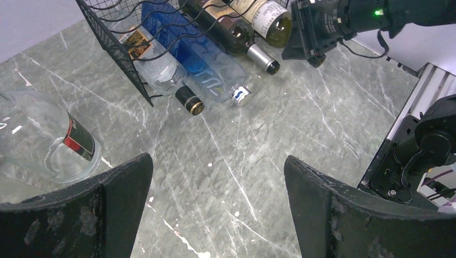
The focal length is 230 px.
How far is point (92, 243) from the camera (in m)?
0.080
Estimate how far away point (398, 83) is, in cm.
52.9
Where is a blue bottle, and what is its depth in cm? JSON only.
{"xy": [219, 74], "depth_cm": 40.5}
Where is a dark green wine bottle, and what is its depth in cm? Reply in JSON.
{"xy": [232, 32], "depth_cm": 47.3}
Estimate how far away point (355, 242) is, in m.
0.070
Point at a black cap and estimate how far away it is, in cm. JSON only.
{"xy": [189, 99], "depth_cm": 39.5}
